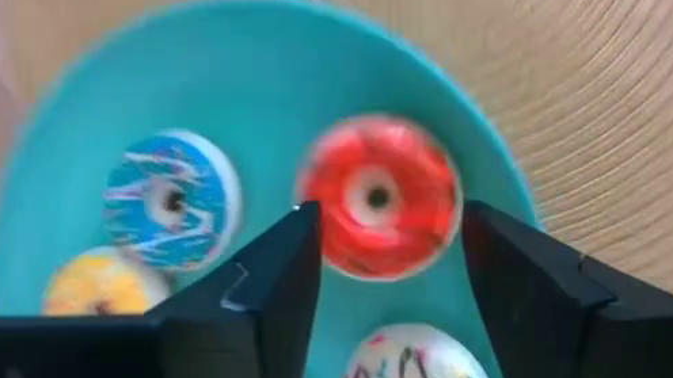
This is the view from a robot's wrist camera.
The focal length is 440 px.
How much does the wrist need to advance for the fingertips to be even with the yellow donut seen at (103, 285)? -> 4 cm in the pointing direction.
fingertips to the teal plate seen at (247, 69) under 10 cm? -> yes
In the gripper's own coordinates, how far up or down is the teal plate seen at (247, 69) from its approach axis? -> For the arm to point straight at the teal plate seen at (247, 69), its up/down shift in gripper coordinates is 3 cm up.
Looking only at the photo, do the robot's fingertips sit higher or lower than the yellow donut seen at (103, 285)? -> In the photo, the robot's fingertips appear higher than the yellow donut seen at (103, 285).
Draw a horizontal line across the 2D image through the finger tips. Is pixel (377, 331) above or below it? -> Pixel (377, 331) appears below the finger tips in the 2D image.
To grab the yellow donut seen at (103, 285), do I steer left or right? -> The yellow donut seen at (103, 285)? left.
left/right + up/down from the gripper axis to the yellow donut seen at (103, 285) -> It's 10 cm left and 5 cm down in the gripper's frame.
